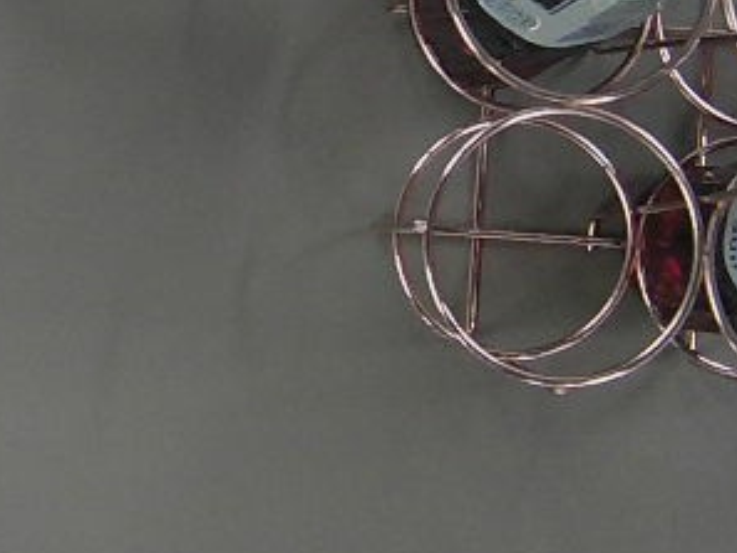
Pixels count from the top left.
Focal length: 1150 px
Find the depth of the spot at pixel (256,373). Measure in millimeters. about 470 mm
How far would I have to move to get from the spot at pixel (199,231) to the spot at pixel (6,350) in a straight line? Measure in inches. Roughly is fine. about 4 in
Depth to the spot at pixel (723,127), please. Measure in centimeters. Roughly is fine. about 49 cm
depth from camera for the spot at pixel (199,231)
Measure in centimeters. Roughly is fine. about 46 cm
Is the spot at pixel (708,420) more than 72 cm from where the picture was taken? no
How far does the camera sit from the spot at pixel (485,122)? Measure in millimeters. about 468 mm
